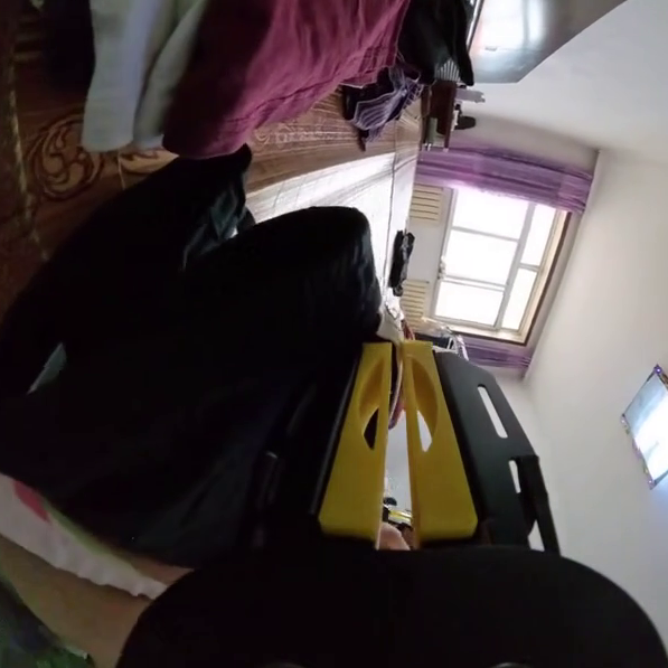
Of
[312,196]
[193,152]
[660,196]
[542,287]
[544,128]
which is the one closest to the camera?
[193,152]

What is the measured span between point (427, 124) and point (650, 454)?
478.6 centimetres

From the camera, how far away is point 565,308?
17.359 ft

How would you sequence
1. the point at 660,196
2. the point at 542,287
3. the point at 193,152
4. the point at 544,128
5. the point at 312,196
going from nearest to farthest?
the point at 193,152, the point at 312,196, the point at 660,196, the point at 544,128, the point at 542,287

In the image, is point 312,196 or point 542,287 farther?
point 542,287

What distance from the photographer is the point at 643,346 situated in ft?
9.65

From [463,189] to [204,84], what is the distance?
20.937ft

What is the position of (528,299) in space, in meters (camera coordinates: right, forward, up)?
(4.538, 6.471, 0.862)

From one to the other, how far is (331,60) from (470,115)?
6.32m

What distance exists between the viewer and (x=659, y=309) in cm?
269.3

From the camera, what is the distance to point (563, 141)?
4.28 meters

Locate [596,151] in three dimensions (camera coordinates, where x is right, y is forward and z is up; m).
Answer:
(4.898, 4.110, 3.672)

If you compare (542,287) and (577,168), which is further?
(542,287)

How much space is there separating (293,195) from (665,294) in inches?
188.64

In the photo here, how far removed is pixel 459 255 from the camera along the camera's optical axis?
6.43m

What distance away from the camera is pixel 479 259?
6.34 meters

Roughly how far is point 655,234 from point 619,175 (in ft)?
5.15

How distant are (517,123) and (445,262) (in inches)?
129.73

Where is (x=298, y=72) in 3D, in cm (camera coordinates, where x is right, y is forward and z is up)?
(-3.8, 20.5, 20.8)

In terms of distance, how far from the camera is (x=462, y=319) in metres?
7.31

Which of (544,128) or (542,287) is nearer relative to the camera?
(544,128)

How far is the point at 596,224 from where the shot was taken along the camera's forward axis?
168.56 inches

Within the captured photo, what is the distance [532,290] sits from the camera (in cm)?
633.0
